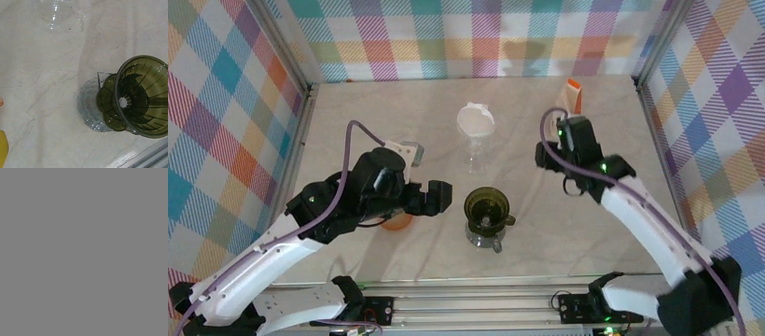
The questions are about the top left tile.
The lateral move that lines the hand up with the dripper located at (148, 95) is 7.9 centimeters to the right.
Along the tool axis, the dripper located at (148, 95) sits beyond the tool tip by 17.6 centimeters.
